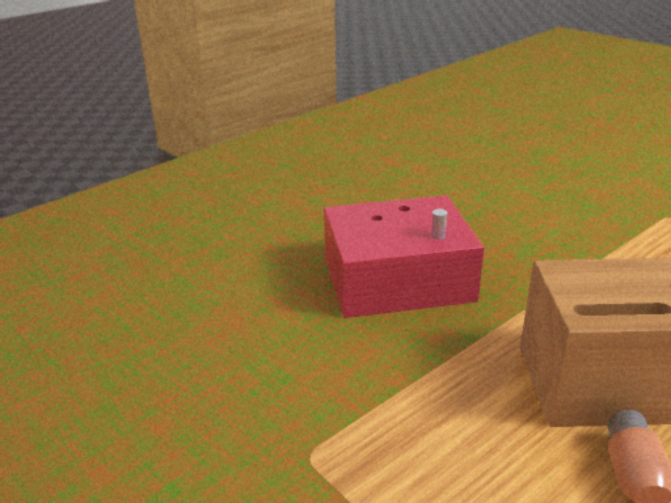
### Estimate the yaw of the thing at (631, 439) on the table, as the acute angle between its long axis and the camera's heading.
approx. 6 degrees

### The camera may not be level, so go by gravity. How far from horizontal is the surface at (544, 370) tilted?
approx. 90 degrees

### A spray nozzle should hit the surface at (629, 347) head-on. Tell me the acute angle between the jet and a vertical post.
approx. 90 degrees

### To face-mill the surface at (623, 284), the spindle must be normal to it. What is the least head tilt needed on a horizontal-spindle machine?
approx. 90 degrees

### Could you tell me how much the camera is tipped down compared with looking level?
approx. 31 degrees

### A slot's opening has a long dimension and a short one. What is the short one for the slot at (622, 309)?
approx. 0.3 inches

